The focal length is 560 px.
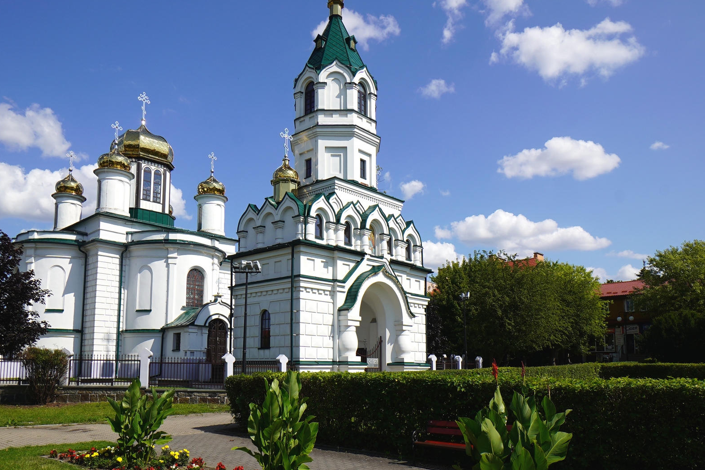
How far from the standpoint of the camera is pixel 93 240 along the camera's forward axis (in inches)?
1100

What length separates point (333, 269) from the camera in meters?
22.5

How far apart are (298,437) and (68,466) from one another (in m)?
3.84

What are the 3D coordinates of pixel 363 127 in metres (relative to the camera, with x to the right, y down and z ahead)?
(0.49, -5.01, 25.88)

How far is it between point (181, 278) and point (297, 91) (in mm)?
11302

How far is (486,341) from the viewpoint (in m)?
35.1

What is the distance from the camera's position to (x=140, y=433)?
314 inches

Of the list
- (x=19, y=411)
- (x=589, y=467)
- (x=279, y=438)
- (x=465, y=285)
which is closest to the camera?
(x=279, y=438)

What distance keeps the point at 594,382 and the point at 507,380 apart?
1246 millimetres

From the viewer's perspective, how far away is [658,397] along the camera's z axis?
24.9 ft

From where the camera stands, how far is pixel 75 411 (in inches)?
615

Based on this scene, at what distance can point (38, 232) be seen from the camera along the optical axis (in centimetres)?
2849

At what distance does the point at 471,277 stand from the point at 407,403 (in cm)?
3098

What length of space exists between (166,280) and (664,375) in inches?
954

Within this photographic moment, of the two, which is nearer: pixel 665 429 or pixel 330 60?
pixel 665 429

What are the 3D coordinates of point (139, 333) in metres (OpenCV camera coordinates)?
(-10.71, 4.93, 27.73)

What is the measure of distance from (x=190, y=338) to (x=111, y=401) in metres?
18.6

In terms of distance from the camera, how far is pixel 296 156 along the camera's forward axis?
26258 millimetres

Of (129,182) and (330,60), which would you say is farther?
(129,182)

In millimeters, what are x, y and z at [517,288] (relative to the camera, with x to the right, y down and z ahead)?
(9999, 3225, 34367)

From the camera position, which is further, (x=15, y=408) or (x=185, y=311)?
(x=185, y=311)

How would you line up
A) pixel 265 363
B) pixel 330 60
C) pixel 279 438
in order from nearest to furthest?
pixel 279 438, pixel 265 363, pixel 330 60

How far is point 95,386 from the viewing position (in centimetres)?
1793
